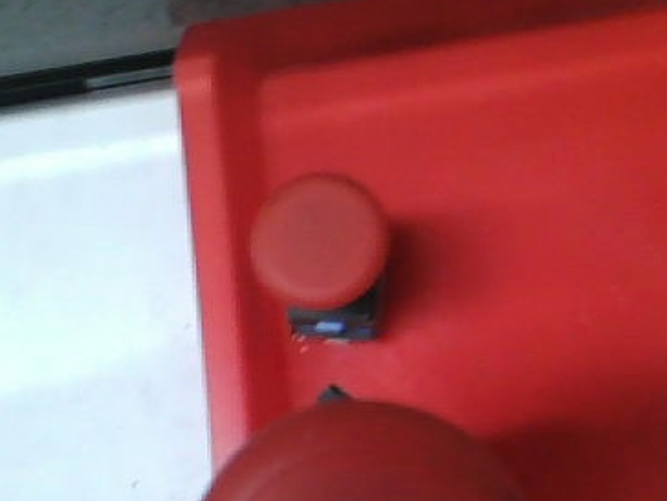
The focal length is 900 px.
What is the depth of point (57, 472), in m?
0.318
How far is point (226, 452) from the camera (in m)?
0.286
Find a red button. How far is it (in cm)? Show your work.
Location: (321, 228)
Opposite edges: (251, 242), (389, 242)
Span in pixels = 389 - 251 = 138 px
Physical span: about 3.8 cm
Depth = focal length * physical span / span in pixels = 900 * 3.8 / 138 = 24.8 cm
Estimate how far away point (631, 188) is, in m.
0.321
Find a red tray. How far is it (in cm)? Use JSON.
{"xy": [656, 171], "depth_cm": 32.2}
